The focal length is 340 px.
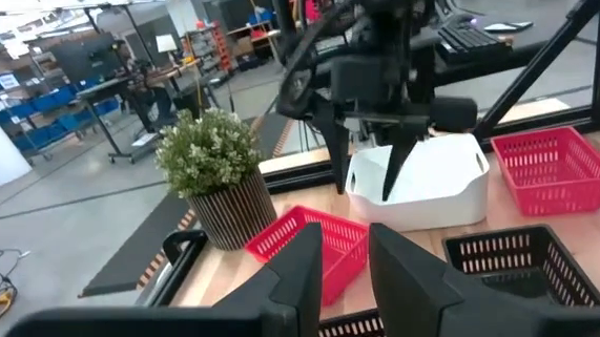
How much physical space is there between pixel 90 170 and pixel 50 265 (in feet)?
7.133

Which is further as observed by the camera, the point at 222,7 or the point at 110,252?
the point at 222,7

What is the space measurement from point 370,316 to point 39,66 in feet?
18.969

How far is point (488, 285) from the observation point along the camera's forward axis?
37.6 centimetres

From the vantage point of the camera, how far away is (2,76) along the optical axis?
4.567 m

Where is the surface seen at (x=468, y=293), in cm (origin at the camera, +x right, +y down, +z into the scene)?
(3.1, 2.3, 6.0)

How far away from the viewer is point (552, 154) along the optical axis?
524 millimetres

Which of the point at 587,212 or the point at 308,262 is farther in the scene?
the point at 587,212

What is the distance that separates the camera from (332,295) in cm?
43.2

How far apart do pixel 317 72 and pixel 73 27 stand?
18.399 feet

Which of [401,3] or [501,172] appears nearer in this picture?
[401,3]

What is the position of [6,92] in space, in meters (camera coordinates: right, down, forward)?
(-3.843, -0.991, 4.625)

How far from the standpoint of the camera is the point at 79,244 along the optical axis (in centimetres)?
287.5

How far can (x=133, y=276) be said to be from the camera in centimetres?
223.9

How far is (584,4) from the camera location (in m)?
0.494

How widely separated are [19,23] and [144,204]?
3312 mm

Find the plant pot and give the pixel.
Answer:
(234, 205)

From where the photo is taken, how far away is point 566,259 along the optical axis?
1.032 feet
